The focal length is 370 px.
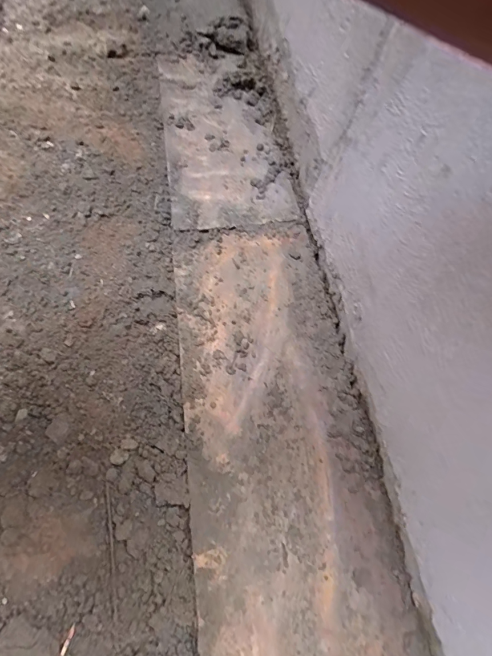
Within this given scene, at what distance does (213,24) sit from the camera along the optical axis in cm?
103.4

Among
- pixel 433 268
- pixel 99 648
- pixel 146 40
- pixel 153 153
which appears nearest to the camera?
pixel 433 268

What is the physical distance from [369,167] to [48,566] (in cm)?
61.7

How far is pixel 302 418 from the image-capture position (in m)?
0.521

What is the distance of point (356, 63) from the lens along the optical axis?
0.465m

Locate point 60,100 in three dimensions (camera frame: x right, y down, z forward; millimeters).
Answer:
(-424, -519, 841)

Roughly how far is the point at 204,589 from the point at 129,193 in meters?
0.668

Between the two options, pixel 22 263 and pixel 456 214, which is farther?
pixel 22 263

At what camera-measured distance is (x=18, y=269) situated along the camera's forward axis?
628mm

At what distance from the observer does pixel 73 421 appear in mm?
511

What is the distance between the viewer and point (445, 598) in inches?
14.41

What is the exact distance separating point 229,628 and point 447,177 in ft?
1.701

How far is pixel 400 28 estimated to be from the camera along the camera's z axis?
36.3cm

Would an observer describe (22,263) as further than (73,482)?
Yes

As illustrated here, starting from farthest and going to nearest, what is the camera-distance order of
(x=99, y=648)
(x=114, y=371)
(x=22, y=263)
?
1. (x=22, y=263)
2. (x=114, y=371)
3. (x=99, y=648)

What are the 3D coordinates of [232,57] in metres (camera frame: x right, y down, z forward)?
(-0.039, -0.749, 1.019)

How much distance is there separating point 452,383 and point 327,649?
33.7 centimetres

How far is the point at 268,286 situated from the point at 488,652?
0.493 metres

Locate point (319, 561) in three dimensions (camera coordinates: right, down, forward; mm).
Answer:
(89, 284, 449)

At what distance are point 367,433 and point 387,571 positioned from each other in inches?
6.30

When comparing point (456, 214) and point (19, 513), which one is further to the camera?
point (19, 513)

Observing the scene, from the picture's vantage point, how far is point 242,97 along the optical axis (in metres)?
0.905

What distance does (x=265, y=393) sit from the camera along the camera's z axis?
0.538 m
